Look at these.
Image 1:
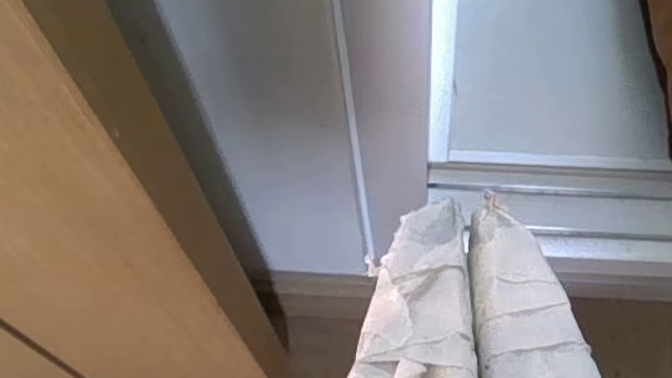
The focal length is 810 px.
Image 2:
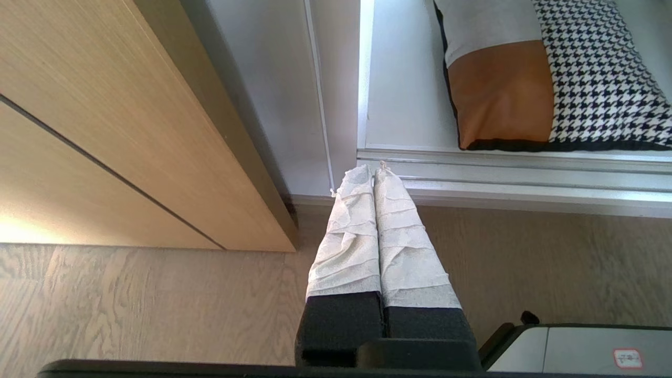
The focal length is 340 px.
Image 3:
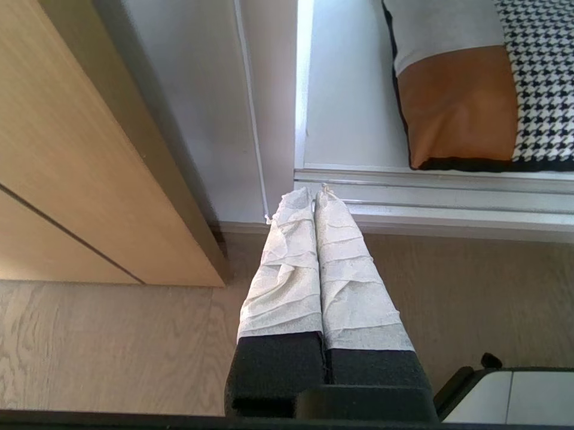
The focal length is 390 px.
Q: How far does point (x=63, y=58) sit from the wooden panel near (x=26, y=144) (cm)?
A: Just about 11.3 cm.
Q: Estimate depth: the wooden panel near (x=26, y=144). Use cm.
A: Somewhere near 29.1 cm.
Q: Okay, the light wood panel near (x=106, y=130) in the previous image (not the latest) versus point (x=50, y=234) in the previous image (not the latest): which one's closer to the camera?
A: I'd say the light wood panel near (x=106, y=130) in the previous image (not the latest).
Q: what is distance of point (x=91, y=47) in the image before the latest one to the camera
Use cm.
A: 21.7 cm from the camera.
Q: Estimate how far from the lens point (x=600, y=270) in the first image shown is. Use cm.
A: 72.2 cm, roughly.
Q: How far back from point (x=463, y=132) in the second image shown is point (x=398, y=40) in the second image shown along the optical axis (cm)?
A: 22.5 cm behind.
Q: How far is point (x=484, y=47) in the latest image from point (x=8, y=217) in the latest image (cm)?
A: I get 77.7 cm.
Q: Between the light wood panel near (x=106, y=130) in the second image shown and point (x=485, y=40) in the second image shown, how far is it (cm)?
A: Around 70.2 cm.
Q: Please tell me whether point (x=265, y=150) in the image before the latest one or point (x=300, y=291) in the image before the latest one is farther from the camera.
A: Point (x=300, y=291) in the image before the latest one is the farther one.
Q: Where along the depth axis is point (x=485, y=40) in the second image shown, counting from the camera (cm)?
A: About 70.6 cm from the camera.
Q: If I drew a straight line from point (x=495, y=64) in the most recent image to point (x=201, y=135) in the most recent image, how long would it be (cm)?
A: My estimate is 53.6 cm.
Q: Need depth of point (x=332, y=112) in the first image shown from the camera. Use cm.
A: 49.1 cm.
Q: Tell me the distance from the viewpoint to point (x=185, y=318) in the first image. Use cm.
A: 50.0 cm, roughly.
